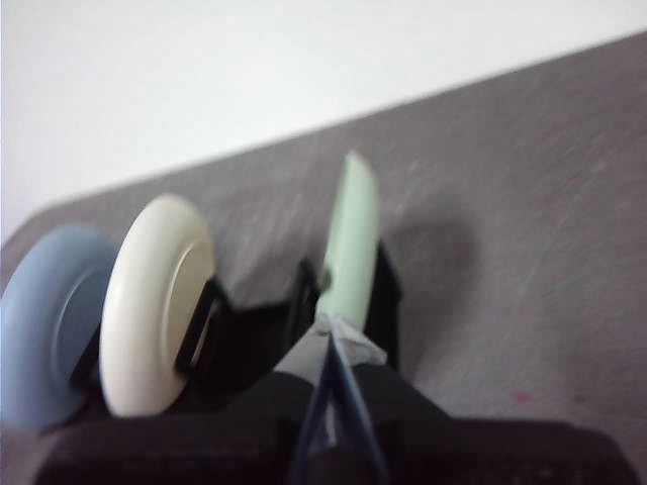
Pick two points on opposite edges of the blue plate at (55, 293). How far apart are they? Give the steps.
Real size ~ 18.7 cm
Opposite edges: (27, 427), (69, 226)
Size in pixels = sqrt((69 - 27)**2 + (427 - 226)**2) = 205 px
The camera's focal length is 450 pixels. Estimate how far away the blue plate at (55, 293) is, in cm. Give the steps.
Depth = focal length * real size / size in pixels = 450 * 18.7 / 205 = 41.0 cm
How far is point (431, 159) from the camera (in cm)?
58.8
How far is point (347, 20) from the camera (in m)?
0.67
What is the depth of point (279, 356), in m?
0.44
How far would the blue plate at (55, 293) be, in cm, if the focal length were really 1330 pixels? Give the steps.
Depth = focal length * real size / size in pixels = 1330 * 18.7 / 205 = 121.3 cm
